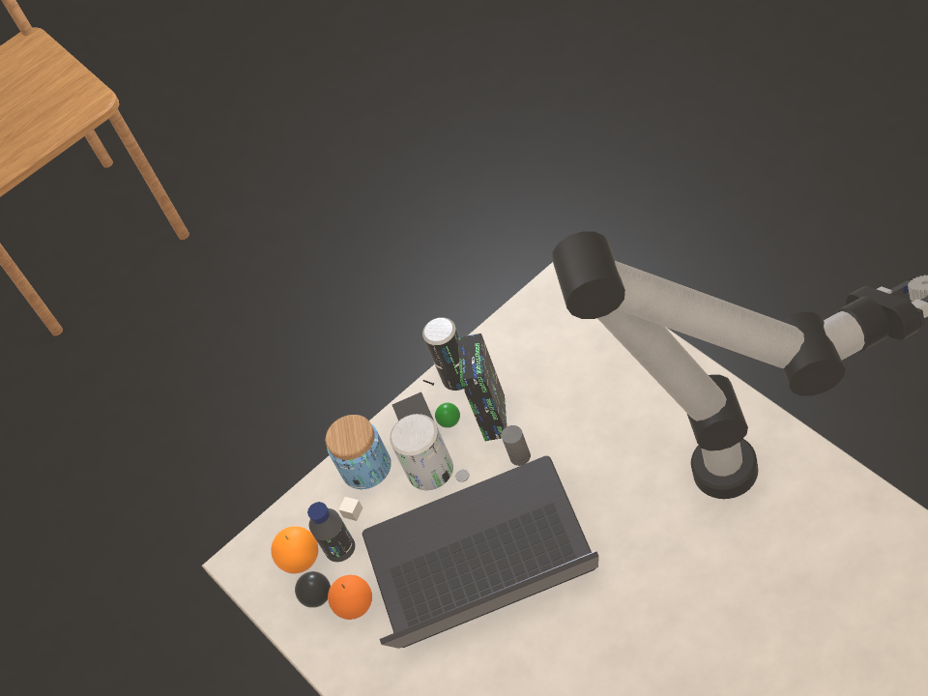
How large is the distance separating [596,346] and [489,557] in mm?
407

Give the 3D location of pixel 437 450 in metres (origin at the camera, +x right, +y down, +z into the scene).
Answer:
(-0.040, 0.155, 2.311)

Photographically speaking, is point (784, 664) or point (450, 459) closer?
point (784, 664)

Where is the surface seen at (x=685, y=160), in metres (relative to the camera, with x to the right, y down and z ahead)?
(0.507, -0.427, 3.514)

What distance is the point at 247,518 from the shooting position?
321.1 centimetres

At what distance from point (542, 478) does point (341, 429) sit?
0.316 metres

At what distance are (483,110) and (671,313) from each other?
1.976 meters

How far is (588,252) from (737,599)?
23.71 inches

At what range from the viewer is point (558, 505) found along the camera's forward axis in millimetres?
2290

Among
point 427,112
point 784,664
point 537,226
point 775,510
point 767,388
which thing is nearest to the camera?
point 784,664

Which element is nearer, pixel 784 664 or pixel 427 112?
pixel 784 664

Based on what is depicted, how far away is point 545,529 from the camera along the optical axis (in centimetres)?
227.0

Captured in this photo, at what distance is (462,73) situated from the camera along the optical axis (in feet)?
12.661

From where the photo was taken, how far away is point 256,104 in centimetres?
397.2

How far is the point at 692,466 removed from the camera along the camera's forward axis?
7.383 ft

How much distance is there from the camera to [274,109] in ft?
12.942

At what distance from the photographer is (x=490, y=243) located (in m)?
3.505
